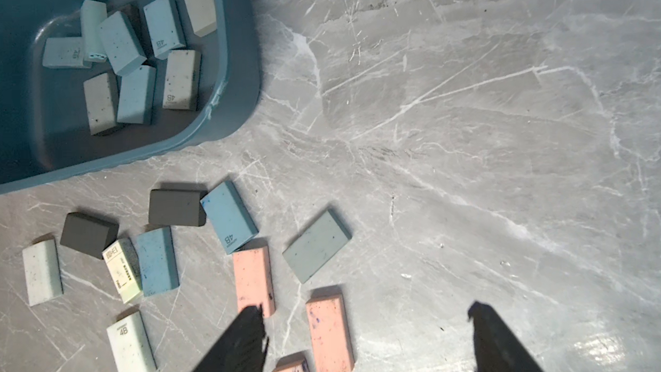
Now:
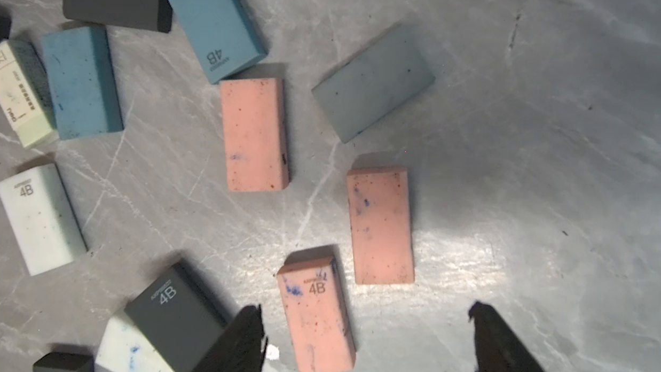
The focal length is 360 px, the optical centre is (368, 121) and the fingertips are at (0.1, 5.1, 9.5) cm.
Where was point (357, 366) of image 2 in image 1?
out of view
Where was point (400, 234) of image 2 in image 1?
[339, 339]
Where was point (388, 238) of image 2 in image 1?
[333, 342]
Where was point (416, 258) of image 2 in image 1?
[354, 355]
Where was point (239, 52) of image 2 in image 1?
[242, 235]
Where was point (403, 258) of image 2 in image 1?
[343, 356]
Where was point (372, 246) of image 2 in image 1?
[324, 349]
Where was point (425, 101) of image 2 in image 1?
[348, 251]
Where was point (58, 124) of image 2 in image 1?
[143, 287]
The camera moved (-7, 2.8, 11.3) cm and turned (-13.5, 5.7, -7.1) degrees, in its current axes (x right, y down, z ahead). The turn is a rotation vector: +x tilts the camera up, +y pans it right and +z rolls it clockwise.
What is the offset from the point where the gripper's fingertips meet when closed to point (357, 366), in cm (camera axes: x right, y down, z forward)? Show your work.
Match in image 1: out of view, so can't triangulate
Estimated depth ≈ 16.3 cm
Right of the camera ≈ -0.5 cm
Down from the camera ≈ 10.4 cm
Offset = (right, down, depth) - fingertips = (-0.5, 10.4, 16.3) - (0.1, 5.1, 9.5) = (-0.6, 5.3, 6.8) cm
Between the fingers? no
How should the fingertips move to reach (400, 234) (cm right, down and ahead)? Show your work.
Match in image 1: (339, 339)
Lens distortion: small
Without the rotation = (339, 339) rotated by (13.5, -5.7, 7.1) degrees = (288, 232)
Parallax in x = 288 - 400 = -112 px
Pixels from centre = 288 - 368 = -80 px
Depth = (focal length × move right - pixels from centre × move ahead) / parallax = (360 × (-7) - (-80) × 11.3) / (-112) = (-2520 - (-904)) / (-112) = -1616 / (-112) = 14.4 cm
Right of the camera ≈ 1.3 cm
Down from the camera ≈ 4.3 cm
Offset = (right, down, depth) - fingertips = (1.3, 4.3, 14.4) - (0.1, 5.1, 9.5) = (1.2, -0.8, 4.9) cm
Between the fingers? no
